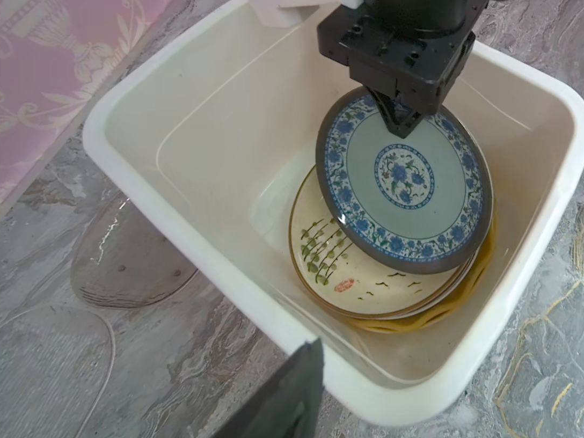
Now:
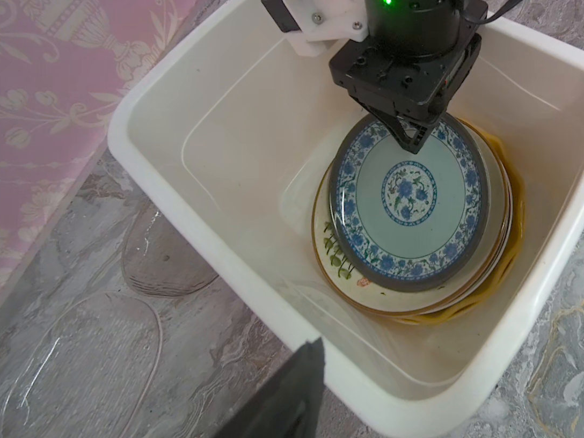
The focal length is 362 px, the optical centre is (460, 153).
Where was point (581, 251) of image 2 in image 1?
[546, 263]
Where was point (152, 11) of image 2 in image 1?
[118, 13]
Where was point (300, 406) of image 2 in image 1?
on the gripper
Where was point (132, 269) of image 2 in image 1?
[82, 279]
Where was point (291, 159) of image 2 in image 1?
[264, 169]
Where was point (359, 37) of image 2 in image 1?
moved
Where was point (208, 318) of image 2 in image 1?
[167, 331]
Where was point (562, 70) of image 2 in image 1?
[534, 94]
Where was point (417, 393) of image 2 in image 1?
[399, 385]
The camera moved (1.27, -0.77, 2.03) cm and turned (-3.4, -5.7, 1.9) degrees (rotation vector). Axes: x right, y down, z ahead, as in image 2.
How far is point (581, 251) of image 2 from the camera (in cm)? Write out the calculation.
Same point in image 1: (546, 263)
Lens distortion: small, but non-square pixels can throw off triangulation
Depth by eye: about 35.7 cm
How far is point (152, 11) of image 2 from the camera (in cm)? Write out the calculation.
Same point in image 1: (118, 13)
Lens distortion: small, but non-square pixels can throw off triangulation
Depth by eye: about 57.4 cm
